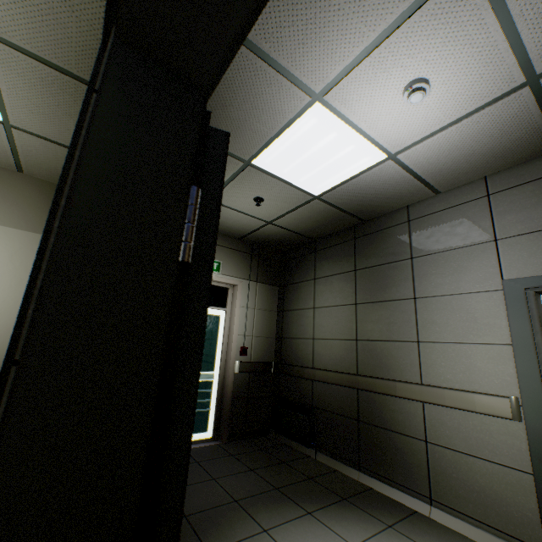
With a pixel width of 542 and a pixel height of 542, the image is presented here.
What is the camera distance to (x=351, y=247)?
13.3ft

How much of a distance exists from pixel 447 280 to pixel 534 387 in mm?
1122

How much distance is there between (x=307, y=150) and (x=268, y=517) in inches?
133

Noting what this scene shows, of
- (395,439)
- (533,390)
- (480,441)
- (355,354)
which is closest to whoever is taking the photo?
(533,390)

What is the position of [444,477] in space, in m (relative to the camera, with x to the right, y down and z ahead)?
(1.64, 1.95, 2.57)

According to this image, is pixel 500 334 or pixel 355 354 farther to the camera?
pixel 355 354

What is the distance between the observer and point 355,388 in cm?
346

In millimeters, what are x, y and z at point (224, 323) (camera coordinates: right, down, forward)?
(-798, 900, 4684)

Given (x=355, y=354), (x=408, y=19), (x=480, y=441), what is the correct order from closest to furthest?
(x=408, y=19) → (x=480, y=441) → (x=355, y=354)

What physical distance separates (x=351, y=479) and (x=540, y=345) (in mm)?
2464

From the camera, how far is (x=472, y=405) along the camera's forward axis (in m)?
2.47

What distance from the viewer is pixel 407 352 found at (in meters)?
3.07

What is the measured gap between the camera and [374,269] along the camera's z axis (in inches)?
144

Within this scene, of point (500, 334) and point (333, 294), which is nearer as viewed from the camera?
point (500, 334)

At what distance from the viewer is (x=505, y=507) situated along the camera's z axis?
220 centimetres

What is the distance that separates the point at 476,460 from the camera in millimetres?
2404

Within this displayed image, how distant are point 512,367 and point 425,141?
82.5 inches

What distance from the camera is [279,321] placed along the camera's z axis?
5090 mm

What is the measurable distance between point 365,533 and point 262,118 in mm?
3593

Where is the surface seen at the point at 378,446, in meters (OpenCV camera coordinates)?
(1.24, 2.02, 3.12)

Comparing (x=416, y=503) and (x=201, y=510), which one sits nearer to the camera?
(x=201, y=510)

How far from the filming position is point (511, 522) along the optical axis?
2.16 meters

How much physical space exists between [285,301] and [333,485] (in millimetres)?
2748
